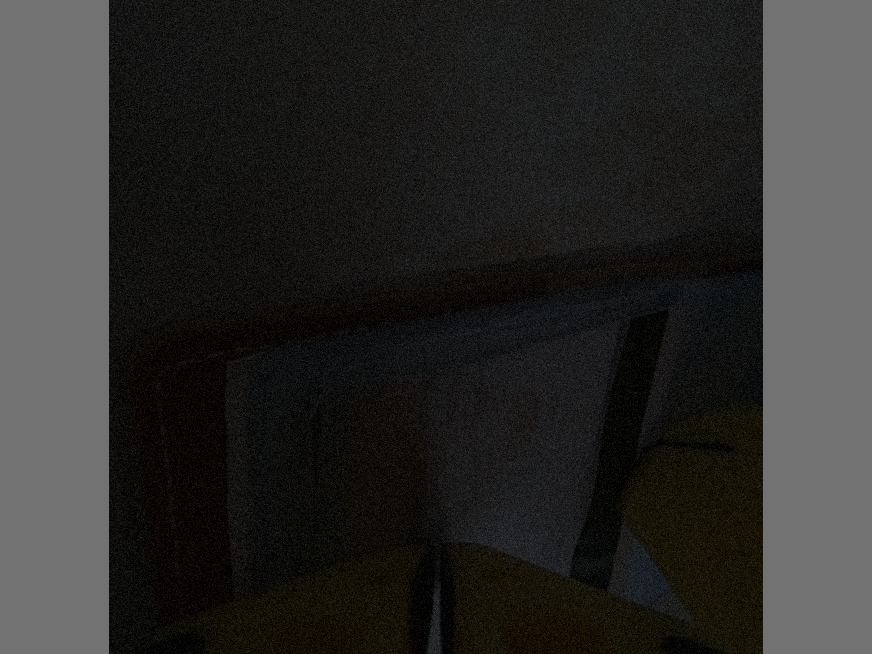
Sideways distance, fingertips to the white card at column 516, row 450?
Right: 1.3 cm.
